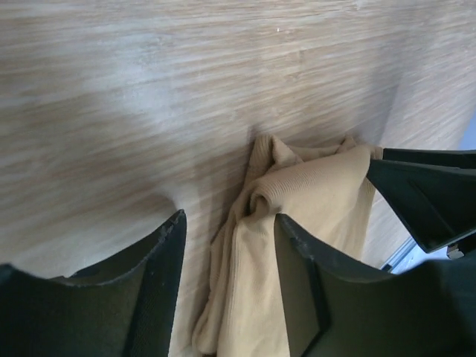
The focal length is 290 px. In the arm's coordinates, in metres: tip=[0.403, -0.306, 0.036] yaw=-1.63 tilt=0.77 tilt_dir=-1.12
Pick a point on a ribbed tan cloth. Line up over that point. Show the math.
Ribbed tan cloth: pixel (320, 186)
Going straight down, the gripper lands at: (208, 199)
Offset right in the picture ≈ 0.058 m
Offset up in the picture ≈ 0.000 m
Picture right, in the arm's axes = (cos(yaw), sin(yaw)) = (cos(-1.63), sin(-1.63)) = (-0.059, -0.998)
Picture up, in the arm's axes = (-sin(yaw), cos(yaw)) = (0.998, -0.059)
Move = offset right × picture right + offset up × picture up = 0.058 × (-0.059, -0.998) + 0.000 × (0.998, -0.059) = (-0.003, -0.058) m
New position = tip + move = (0.403, -0.306) + (-0.003, -0.058) = (0.400, -0.364) m
Length of the move = √((-0.003)² + (-0.058)²) = 0.058 m
Lined up before moving (within 0.02 m)? 0.058 ≥ 0.02, so no
